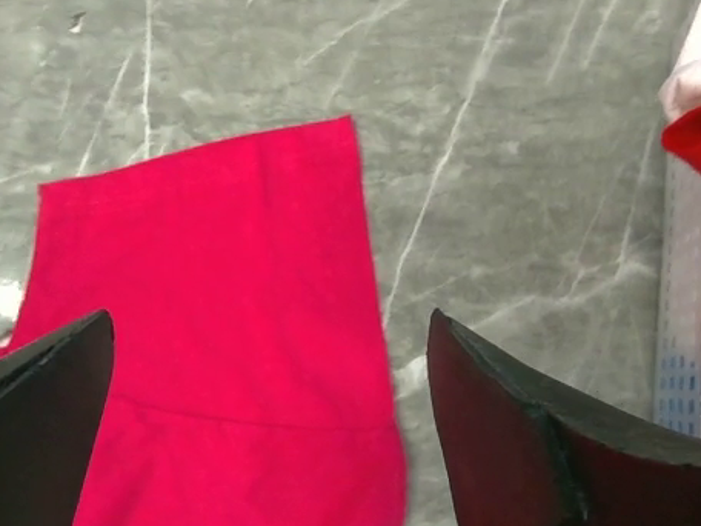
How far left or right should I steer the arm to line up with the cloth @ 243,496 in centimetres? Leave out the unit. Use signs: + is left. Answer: 1.9
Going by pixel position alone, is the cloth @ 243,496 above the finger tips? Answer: no
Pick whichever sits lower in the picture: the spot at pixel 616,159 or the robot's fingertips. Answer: the robot's fingertips
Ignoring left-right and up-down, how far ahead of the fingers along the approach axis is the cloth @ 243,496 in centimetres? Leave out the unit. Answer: 2.6
